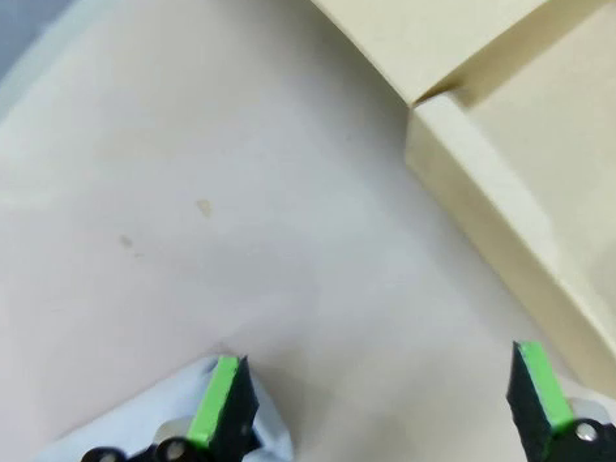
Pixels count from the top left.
Compute the depth of the spot at pixel (538, 30) in camera coordinates.
Options: 0.22 metres | 0.33 metres
0.22 metres
Give me the range from the camera to the spot at pixel (90, 333).
Options: 0.30 metres | 1.03 metres | 0.56 metres | 1.90 metres
0.30 metres
Depth of the spot at pixel (426, 1) from the viewer?
Options: 0.20 metres | 0.39 metres
0.20 metres
How far does the camera sit from the spot at pixel (416, 140)?
Options: 0.14 metres | 0.60 metres | 0.23 metres | 0.37 metres
0.23 metres
Depth of the spot at pixel (576, 202) from the viewer?
Options: 0.15 metres | 0.05 metres | 0.26 metres | 0.09 metres
0.26 metres
